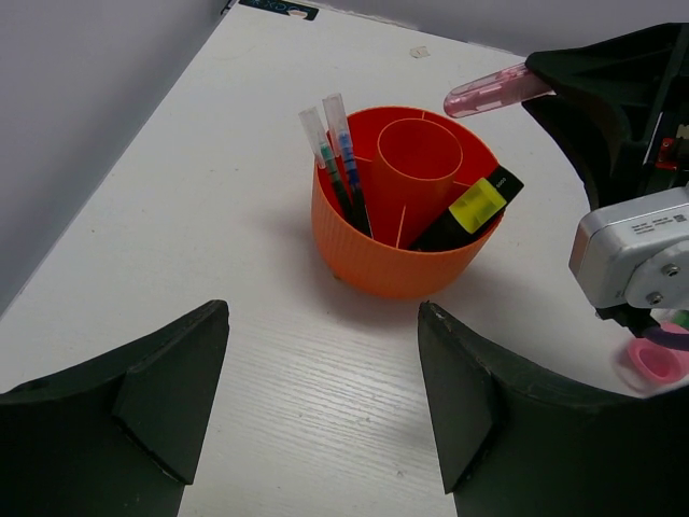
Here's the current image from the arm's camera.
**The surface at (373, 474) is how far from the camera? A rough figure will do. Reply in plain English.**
Relative to the camera, the surface at (373, 474) sits at a depth of 0.30 m.

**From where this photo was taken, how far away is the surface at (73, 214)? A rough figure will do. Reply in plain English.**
The distance between the lens and the surface at (73, 214) is 0.41 m.

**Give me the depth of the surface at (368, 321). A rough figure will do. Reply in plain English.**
The surface at (368, 321) is at a depth of 0.36 m.

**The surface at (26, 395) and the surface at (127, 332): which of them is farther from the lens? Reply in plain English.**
Comparing the surface at (127, 332) and the surface at (26, 395), the more distant object is the surface at (127, 332).

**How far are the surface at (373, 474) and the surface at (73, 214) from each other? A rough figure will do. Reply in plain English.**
In the real scene, the surface at (373, 474) and the surface at (73, 214) are separated by 0.36 m, point to point.

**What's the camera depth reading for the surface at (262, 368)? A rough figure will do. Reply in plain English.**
The distance from the camera to the surface at (262, 368) is 0.33 m.

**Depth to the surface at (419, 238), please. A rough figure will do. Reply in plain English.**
The surface at (419, 238) appears at a camera distance of 0.32 m.

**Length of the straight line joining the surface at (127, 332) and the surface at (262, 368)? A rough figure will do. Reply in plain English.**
The Euclidean distance from the surface at (127, 332) to the surface at (262, 368) measures 0.11 m.

